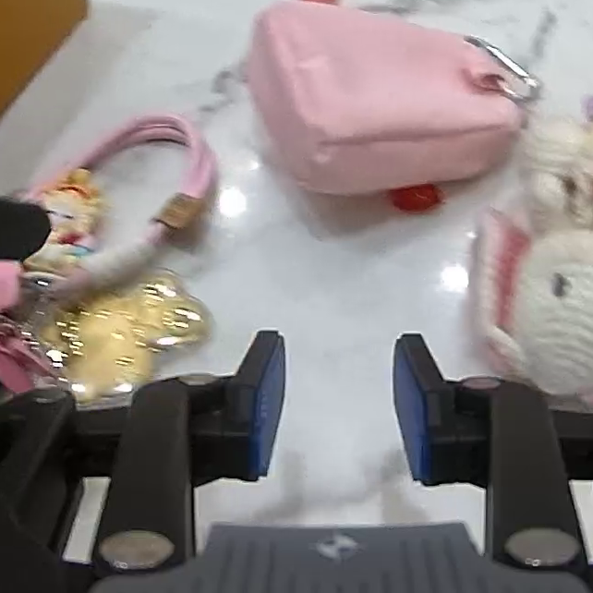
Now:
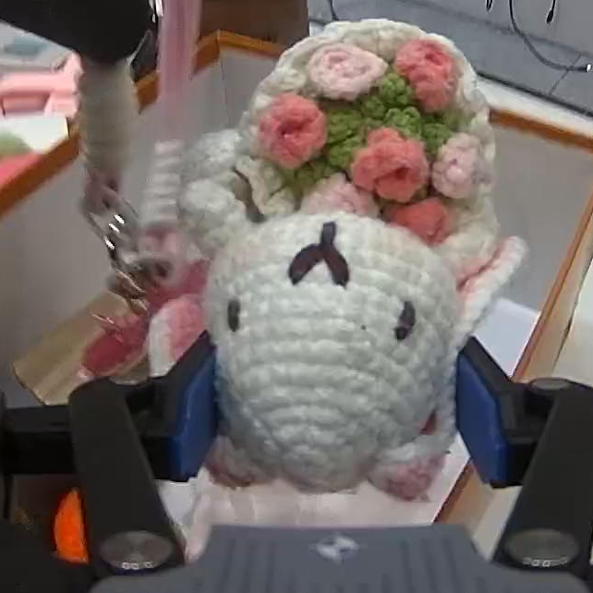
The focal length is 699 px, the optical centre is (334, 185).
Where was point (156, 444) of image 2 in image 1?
on the gripper
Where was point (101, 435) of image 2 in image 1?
on the gripper
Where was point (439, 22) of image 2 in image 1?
out of view
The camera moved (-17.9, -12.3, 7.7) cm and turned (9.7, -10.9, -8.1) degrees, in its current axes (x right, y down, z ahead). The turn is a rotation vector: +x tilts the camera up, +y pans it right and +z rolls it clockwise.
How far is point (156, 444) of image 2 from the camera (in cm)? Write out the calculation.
Same point in image 1: it moves with the camera, so can't triangulate
Estimated depth: about 9.4 cm
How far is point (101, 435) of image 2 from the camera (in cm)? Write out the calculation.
Same point in image 1: it moves with the camera, so can't triangulate
Estimated depth: about 8.2 cm
